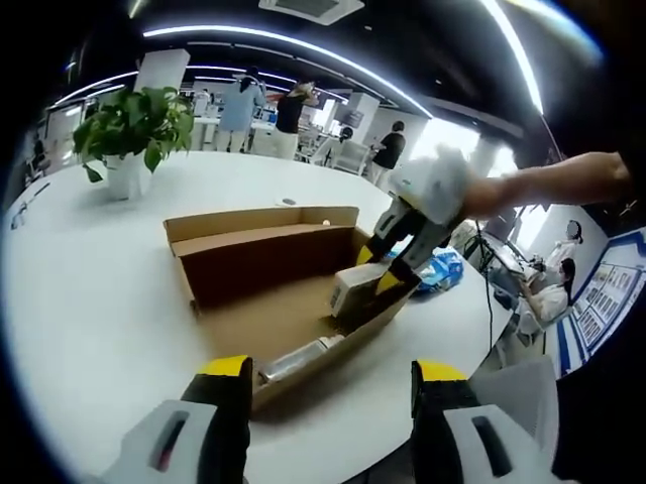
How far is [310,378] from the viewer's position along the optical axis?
21.9 cm

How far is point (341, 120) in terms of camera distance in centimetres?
292.0

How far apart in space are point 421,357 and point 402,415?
0.369 ft

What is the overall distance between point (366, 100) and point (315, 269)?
599.9cm

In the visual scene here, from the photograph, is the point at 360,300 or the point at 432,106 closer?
the point at 360,300

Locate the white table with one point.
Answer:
[91, 291]

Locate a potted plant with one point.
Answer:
(133, 129)

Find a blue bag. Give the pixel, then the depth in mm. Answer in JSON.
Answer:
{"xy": [441, 270], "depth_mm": 476}

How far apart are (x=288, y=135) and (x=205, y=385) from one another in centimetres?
231.2

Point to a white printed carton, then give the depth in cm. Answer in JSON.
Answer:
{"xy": [352, 286], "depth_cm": 23.6}

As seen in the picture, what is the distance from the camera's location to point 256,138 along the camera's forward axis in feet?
7.965

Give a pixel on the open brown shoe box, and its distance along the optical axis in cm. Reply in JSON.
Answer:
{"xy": [264, 263], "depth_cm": 27.4}

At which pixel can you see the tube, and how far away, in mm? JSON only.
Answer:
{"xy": [298, 355], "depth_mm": 206}

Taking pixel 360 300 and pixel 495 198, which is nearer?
pixel 495 198

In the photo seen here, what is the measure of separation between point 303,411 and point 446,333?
0.315m

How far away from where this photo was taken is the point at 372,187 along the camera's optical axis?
1.146m

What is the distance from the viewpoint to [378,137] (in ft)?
16.351

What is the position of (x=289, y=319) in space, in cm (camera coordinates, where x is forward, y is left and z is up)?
(27.3, 5.8, -7.6)

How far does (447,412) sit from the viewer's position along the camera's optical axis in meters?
0.056

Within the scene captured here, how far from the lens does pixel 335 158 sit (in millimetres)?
2971

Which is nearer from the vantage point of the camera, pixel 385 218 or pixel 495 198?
pixel 495 198

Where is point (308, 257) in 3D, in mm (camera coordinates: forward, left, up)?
(330, 38, 8)

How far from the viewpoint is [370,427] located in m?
0.186
